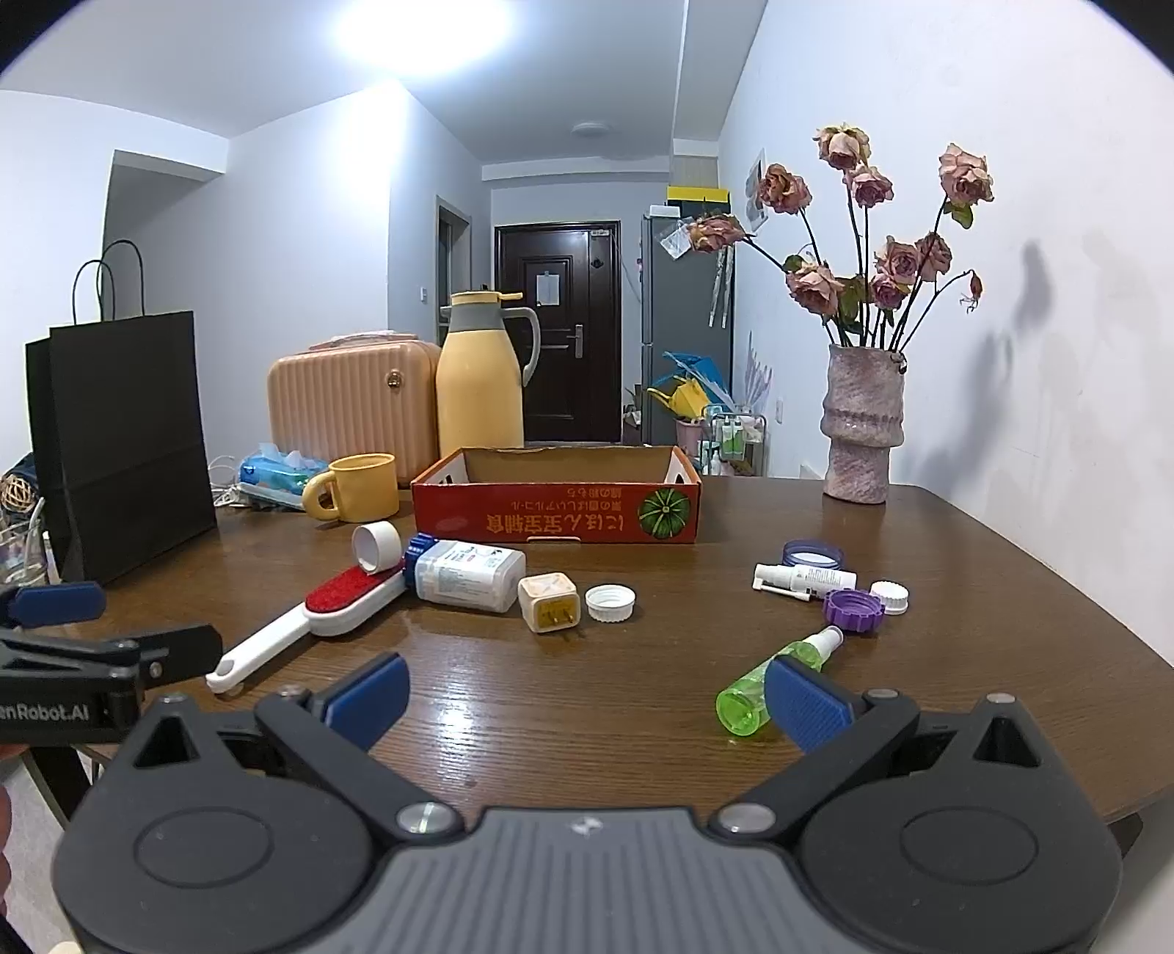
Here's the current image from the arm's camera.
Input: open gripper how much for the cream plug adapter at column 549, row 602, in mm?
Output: It measures about 48 mm.
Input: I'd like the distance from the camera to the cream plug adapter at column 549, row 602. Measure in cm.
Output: 42.6 cm.
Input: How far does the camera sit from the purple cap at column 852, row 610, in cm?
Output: Looks like 41.6 cm.
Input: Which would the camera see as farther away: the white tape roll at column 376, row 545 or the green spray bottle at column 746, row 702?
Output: Farther: the white tape roll
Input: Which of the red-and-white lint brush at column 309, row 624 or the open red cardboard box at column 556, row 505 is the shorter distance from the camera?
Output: The red-and-white lint brush, by the look of it.
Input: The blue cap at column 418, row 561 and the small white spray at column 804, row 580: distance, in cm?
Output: Roughly 34.8 cm in a straight line.
